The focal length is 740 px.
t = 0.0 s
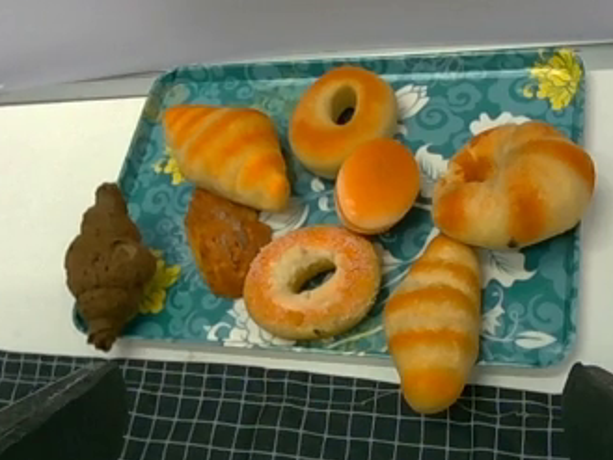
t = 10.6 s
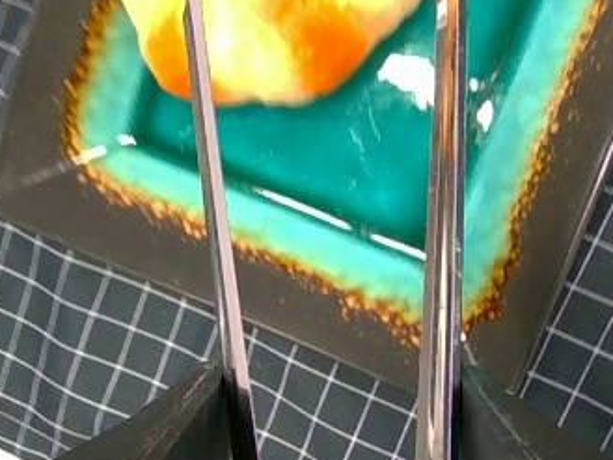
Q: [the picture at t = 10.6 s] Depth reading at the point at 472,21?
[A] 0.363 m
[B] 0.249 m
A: B
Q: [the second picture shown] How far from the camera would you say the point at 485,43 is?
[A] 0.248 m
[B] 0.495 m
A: A
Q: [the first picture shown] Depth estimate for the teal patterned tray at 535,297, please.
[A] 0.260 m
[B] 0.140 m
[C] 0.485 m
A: C
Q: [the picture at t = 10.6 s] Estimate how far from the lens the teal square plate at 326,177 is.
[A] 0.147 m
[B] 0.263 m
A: B
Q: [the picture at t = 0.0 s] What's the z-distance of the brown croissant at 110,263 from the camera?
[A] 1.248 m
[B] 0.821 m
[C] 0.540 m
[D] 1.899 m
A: C
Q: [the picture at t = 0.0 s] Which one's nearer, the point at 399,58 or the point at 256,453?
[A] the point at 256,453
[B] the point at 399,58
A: A
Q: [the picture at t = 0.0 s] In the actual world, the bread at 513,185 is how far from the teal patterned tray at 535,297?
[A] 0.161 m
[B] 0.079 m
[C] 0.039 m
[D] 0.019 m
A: B
